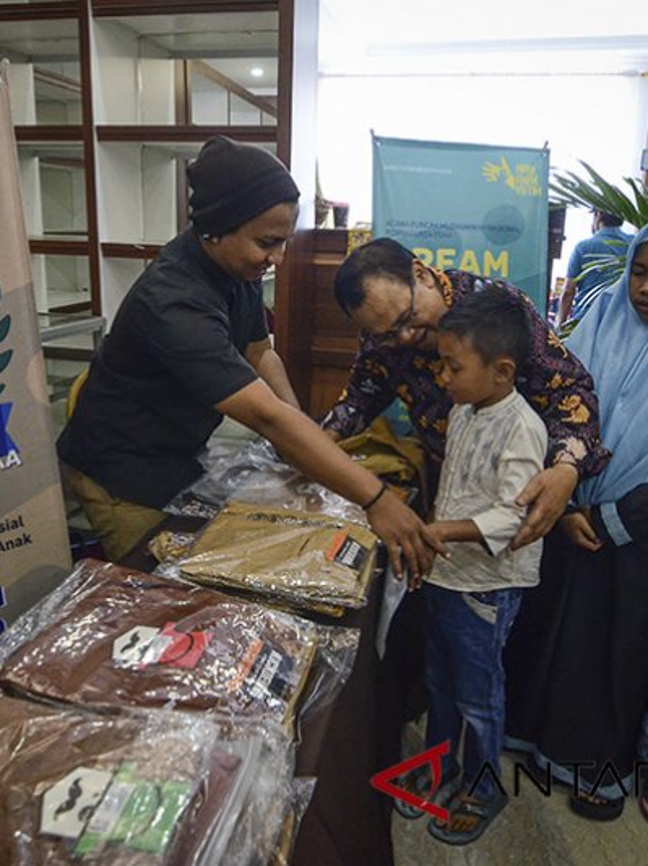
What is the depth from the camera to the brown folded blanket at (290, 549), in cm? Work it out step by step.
Edges: (192, 543), (370, 585)
True size across the line of sight ≈ 30.0 cm
Apparent size = √((370 − 192)² + (585 − 543)²) = 183 px
Focal length ≈ 690 px
Depth = focal length × true size ÷ apparent size = 690 × 30.0 ÷ 183 = 113.1 cm
